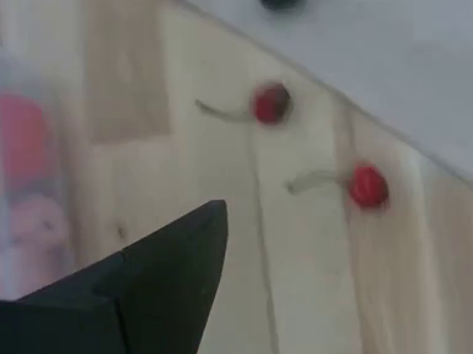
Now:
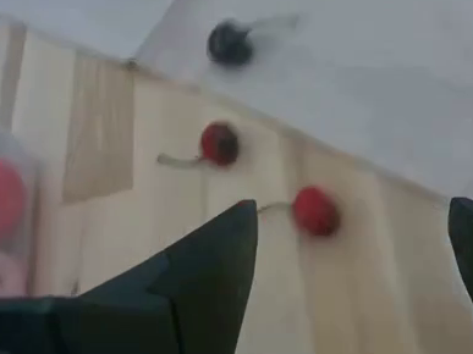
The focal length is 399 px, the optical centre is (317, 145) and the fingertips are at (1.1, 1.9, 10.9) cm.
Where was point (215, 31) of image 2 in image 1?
out of view
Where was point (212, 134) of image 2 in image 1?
[265, 96]
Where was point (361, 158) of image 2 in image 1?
[407, 135]
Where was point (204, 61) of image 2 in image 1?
out of view
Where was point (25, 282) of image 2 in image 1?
[69, 225]
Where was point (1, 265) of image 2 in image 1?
[48, 212]
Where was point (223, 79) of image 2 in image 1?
[268, 24]
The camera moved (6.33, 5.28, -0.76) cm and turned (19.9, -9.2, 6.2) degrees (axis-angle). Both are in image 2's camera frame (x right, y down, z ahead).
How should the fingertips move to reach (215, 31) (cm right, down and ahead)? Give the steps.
Same point in image 1: out of view, so can't triangulate
Depth by eye ≈ 23.3 cm
Right of the camera = (x − centre x) × depth / focal length = (215 − 317) × 23.3 / 399 = -6.0 cm
Down from the camera = (y − centre y) × depth / focal length = (31 − 145) × 23.3 / 399 = -6.7 cm
From the fingertips = (right, down, depth) − fingertips = (-6.0, -6.7, 23.3) − (1.1, 1.9, 10.9) = (-7.1, -8.6, 12.4) cm
Between the fingers? no
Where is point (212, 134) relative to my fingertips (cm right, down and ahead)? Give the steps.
Same point in image 1: (265, 96)
Lens distortion: small
Without the rotation = (265, 96) rotated by (-19.9, 9.2, -6.2) degrees = (332, 239)
Disparity in x = 332 − 212 = 120 px
Pixels from centre = 332 − 317 = 15 px
Depth = (focal length × move right − pixels from centre × move ahead) / disparity = (399 × 6.33 − 15 × (-0.76)) / 120 = (2525.67 − (-11.4)) / 120 = 2537.07 / 120 = 21.1 cm
Right of the camera = (x − centre x) × depth / focal length = (212 − 317) × 21.1 / 399 = -5.6 cm
Down from the camera = (y − centre y) × depth / focal length = (134 − 145) × 21.1 / 399 = -0.6 cm
From the fingertips = (right, down, depth) − fingertips = (-5.6, -0.6, 21.1) − (1.1, 1.9, 10.9) = (-6.7, -2.5, 10.2) cm
Between the fingers? no
